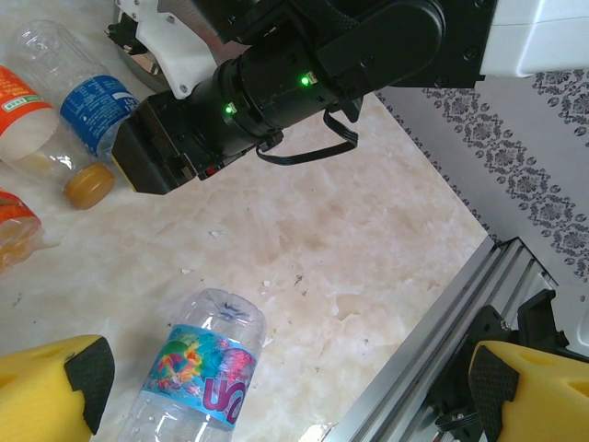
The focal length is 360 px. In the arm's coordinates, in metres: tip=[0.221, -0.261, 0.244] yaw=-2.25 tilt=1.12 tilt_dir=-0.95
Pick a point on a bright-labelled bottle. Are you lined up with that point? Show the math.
Bright-labelled bottle: pixel (207, 369)
Where the gripper would land, going straight down: (156, 418)
Gap right in the image ≈ 0.024 m
Gap up in the image ≈ 0.029 m
Image right, in the arm's axes = (cos(yaw), sin(yaw)) = (cos(-2.25), sin(-2.25)) = (-0.628, -0.778)
Image up, in the arm's axes = (-sin(yaw), cos(yaw)) = (0.778, -0.628)
Move = gap right × image right + gap up × image up = 0.024 × (-0.628, -0.778) + 0.029 × (0.778, -0.628) = (0.007, -0.037) m
Goal = tip + move = (0.221, -0.261) + (0.007, -0.037) = (0.228, -0.298) m
Length of the move = √(0.007² + (-0.037)²) = 0.038 m
Lined up (within 0.02 m)? 0.038 ≥ 0.02, so no
